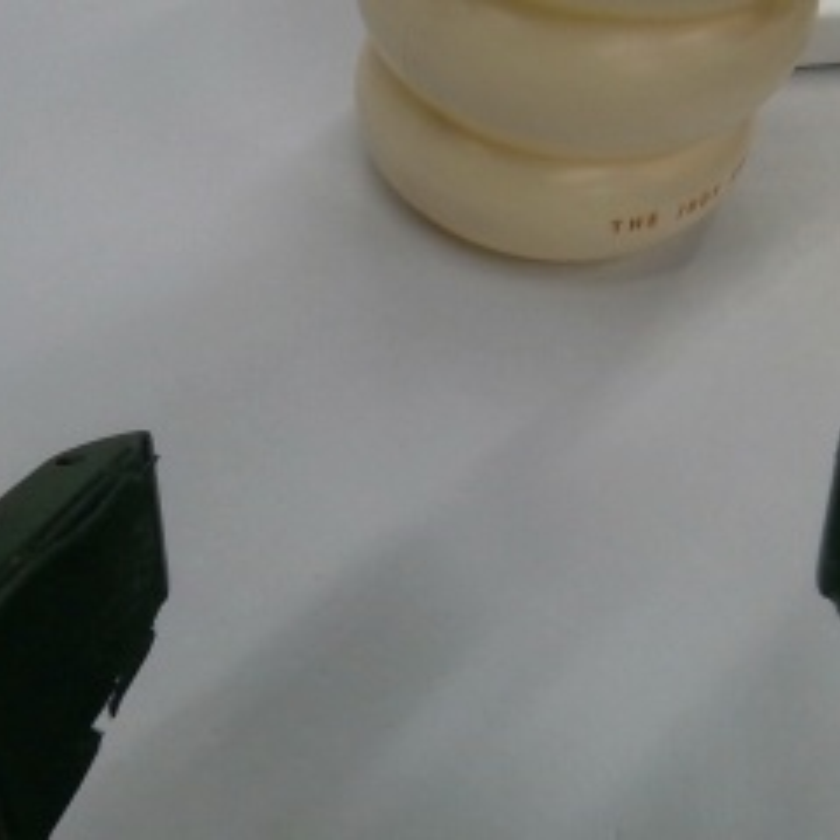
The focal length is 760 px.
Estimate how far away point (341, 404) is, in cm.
17.2
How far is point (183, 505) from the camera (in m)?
0.16
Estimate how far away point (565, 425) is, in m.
0.17
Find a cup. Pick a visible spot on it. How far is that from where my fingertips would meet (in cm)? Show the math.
Where the fingertips would meet: pixel (479, 470), depth ≈ 11.4 cm
Cup: pixel (582, 141), depth ≈ 15.3 cm
Forward = object depth - fingertip depth = 15.3 - 11.4 = 3.9 cm
Right of the fingertips ≈ 2.4 cm
Down from the fingertips ≈ -6.4 cm
Total distance = √(forward² + right² + down²) = √(3.9² + 2.4² + (-6.4)²) = 7.9 cm
